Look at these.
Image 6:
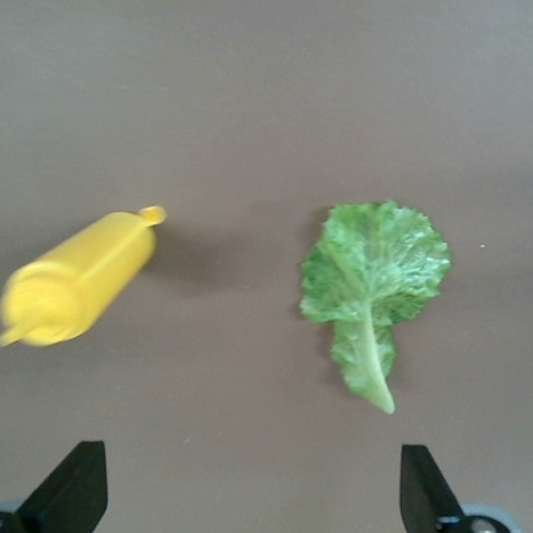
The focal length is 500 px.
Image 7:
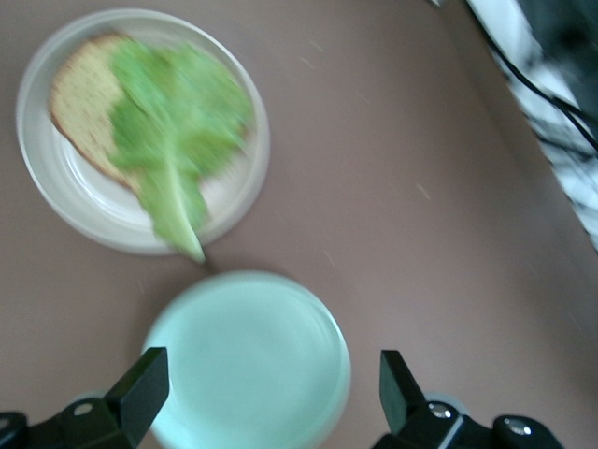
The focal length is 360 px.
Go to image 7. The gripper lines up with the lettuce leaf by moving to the left.
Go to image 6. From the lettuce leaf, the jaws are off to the left as seen in the photo.
